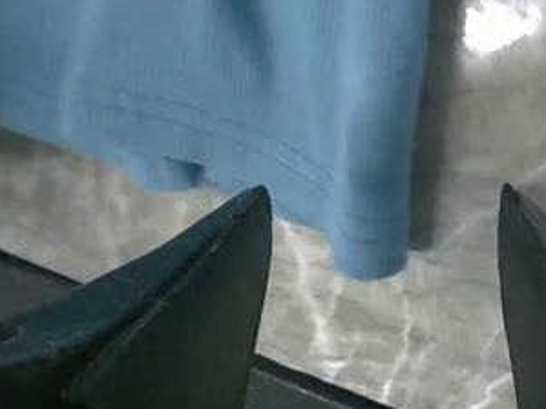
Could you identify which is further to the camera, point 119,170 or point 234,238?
point 119,170

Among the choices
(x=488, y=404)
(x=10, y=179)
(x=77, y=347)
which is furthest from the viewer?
(x=10, y=179)

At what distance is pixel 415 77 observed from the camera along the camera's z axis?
0.15m

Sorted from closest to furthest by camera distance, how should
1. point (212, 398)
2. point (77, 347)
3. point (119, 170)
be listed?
point (77, 347) → point (212, 398) → point (119, 170)

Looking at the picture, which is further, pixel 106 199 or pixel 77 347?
pixel 106 199

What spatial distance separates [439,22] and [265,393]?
0.14 m

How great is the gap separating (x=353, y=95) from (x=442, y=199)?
0.118ft

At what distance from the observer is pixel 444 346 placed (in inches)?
7.59

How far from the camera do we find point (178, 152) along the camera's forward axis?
20.1 cm

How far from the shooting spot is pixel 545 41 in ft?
0.46

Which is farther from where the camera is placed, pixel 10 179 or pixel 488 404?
pixel 10 179

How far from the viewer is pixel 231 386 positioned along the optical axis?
0.405ft

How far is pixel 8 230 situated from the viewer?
0.32m

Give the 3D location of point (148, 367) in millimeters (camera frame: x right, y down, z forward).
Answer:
(-14, 18, 88)

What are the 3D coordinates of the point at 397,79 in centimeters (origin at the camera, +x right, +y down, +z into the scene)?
(2.7, -2.7, 15.4)

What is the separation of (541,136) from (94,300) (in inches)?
3.93

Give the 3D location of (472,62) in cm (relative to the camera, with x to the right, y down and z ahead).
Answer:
(4.4, -3.1, 15.4)

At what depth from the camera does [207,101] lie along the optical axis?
191 millimetres

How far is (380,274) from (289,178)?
35mm

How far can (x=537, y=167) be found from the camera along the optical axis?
154 mm

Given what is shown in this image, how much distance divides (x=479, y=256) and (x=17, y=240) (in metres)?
0.21

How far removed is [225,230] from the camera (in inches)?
4.82

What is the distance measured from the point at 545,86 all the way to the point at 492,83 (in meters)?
0.01
